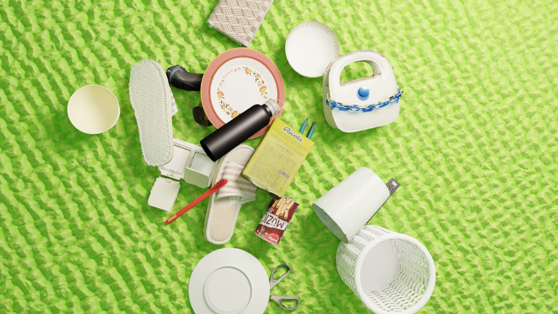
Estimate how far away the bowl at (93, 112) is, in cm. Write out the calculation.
Edge pixels: (67, 109), (120, 109)
Physical span ≈ 13.1 cm
Apparent span = 120 − 67 = 53 px
Focal length ≈ 400 px
Depth = focal length × physical span / apparent span = 400 × 13.1 / 53 = 98.9 cm
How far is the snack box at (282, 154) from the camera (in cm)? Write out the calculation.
Edge pixels: (307, 119), (265, 190)
Physical span ≈ 20.7 cm
Apparent span = √((307 − 265)² + (190 − 119)²) = 82 px
Depth = focal length × physical span / apparent span = 400 × 20.7 / 82 = 101.0 cm
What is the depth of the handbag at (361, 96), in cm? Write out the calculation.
Edge pixels: (361, 50), (361, 131)
Physical span ≈ 20.6 cm
Apparent span = 131 − 50 = 81 px
Depth = focal length × physical span / apparent span = 400 × 20.6 / 81 = 101.7 cm
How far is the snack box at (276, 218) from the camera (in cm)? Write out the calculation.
Edge pixels: (287, 197), (265, 240)
Physical span ≈ 12.5 cm
Apparent span = √((287 − 265)² + (240 − 197)²) = 48 px
Depth = focal length × physical span / apparent span = 400 × 12.5 / 48 = 104.2 cm
